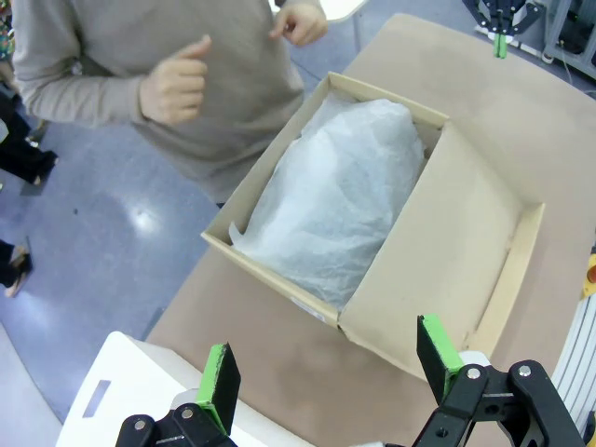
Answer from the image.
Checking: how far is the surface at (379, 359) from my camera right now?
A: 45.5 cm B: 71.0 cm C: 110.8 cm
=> A
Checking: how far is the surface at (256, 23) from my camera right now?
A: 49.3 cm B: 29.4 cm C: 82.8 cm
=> A
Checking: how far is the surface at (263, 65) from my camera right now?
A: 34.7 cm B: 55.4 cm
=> B
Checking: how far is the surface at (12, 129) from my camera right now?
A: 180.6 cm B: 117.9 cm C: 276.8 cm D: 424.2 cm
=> A
